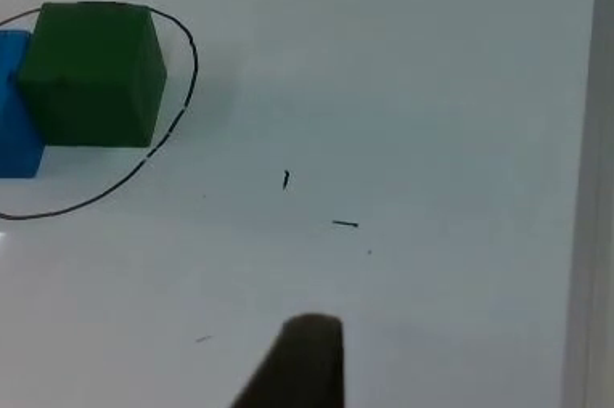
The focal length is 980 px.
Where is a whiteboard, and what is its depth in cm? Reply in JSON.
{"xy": [412, 60], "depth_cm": 50.7}
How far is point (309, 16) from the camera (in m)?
0.527
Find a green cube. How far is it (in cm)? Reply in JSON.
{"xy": [90, 76], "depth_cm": 42.9}
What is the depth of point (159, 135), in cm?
47.6
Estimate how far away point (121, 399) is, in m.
0.389
